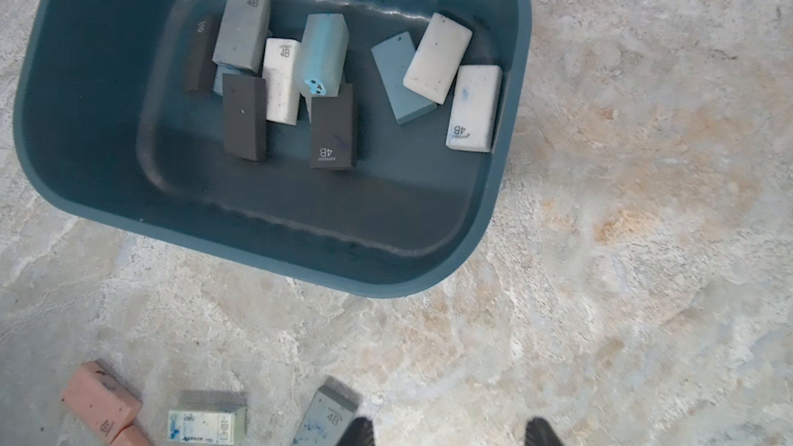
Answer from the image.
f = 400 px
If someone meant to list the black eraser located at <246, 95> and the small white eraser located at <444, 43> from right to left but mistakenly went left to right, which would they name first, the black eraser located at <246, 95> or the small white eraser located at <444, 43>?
the black eraser
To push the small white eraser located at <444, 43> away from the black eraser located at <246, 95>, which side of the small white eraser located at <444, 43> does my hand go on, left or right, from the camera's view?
left
